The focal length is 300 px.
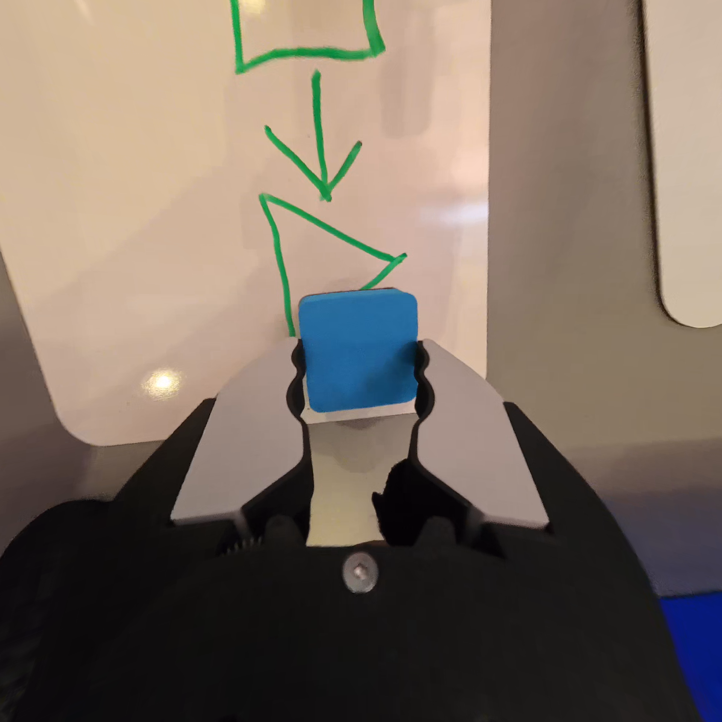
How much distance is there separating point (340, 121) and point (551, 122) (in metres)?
0.101

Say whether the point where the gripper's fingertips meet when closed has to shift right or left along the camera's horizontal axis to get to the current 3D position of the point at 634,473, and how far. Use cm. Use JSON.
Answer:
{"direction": "right", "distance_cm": 17.7}

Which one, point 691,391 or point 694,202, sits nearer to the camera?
point 694,202

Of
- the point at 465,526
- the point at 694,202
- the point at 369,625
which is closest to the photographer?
the point at 369,625

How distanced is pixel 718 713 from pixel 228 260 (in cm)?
33.5

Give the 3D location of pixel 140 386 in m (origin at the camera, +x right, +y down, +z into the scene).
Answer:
(-0.115, 0.013, 0.157)

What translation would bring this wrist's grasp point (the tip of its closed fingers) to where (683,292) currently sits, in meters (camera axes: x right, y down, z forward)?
(0.179, -0.030, 0.023)

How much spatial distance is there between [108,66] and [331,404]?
170 millimetres

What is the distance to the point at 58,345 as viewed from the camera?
149 millimetres

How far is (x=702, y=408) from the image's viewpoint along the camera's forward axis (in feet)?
0.616

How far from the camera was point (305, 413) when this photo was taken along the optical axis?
167 millimetres

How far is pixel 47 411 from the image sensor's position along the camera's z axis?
15.7 cm

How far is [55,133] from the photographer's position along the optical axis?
130 mm

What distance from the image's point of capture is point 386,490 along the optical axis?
18.3 centimetres

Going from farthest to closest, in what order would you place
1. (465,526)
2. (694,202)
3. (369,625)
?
(694,202)
(465,526)
(369,625)

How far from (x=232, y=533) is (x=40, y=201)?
0.174 m

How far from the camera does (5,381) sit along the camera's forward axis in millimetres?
152

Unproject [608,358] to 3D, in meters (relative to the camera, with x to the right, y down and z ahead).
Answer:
(0.144, -0.001, 0.176)

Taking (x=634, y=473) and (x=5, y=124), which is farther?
(x=634, y=473)

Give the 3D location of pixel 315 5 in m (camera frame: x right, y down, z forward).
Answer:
(-0.019, -0.150, 0.128)

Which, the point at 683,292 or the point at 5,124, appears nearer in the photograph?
the point at 5,124

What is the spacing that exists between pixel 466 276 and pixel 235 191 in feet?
0.393

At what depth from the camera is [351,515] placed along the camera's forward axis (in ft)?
0.610

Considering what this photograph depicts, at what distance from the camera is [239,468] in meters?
0.070

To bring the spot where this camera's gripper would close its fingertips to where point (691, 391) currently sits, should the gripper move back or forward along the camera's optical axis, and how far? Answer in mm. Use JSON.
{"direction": "forward", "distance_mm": 40}

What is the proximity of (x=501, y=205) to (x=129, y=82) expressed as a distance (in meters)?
0.175

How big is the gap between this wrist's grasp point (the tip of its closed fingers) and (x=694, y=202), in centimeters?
18.8
